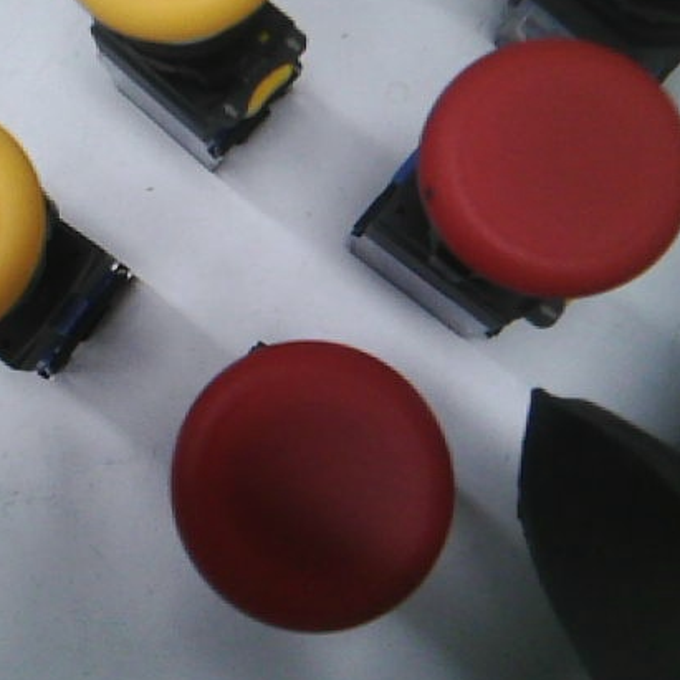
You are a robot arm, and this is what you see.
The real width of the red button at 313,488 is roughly 3.7 cm.
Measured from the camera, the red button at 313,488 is 10.8 cm away.
